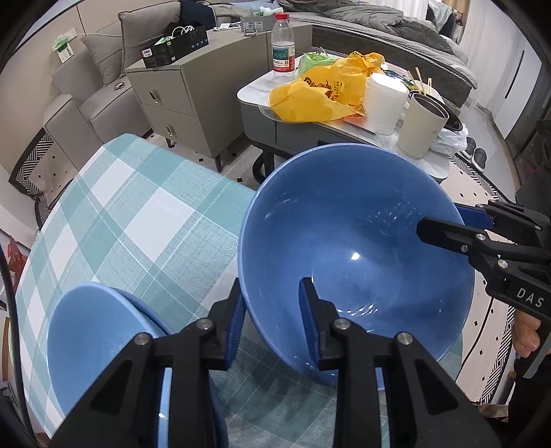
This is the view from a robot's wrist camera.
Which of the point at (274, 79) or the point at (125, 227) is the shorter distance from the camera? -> the point at (125, 227)
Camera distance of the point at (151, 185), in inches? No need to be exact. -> 10in
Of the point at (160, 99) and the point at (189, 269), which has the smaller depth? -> the point at (189, 269)
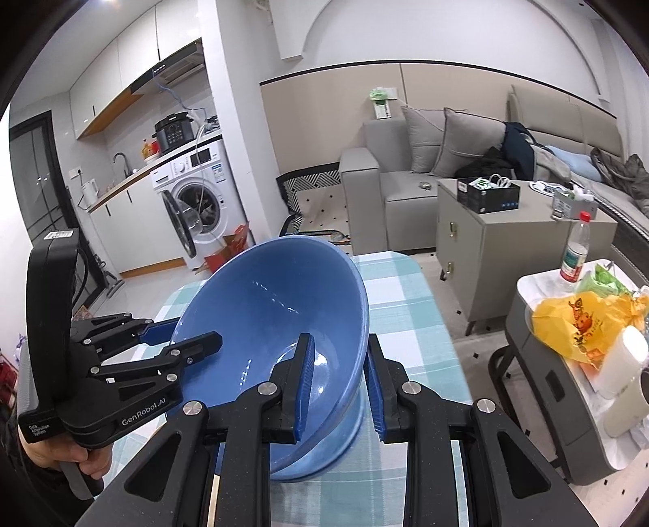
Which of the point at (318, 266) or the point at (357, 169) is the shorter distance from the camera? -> the point at (318, 266)
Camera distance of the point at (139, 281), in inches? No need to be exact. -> 72in
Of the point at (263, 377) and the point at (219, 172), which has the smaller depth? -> the point at (263, 377)
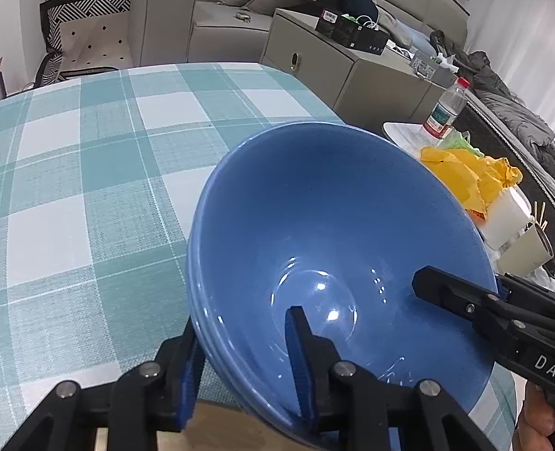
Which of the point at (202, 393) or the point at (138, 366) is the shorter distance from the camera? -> the point at (138, 366)
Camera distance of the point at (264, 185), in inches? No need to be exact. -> 6in
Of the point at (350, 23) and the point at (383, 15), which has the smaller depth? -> the point at (350, 23)
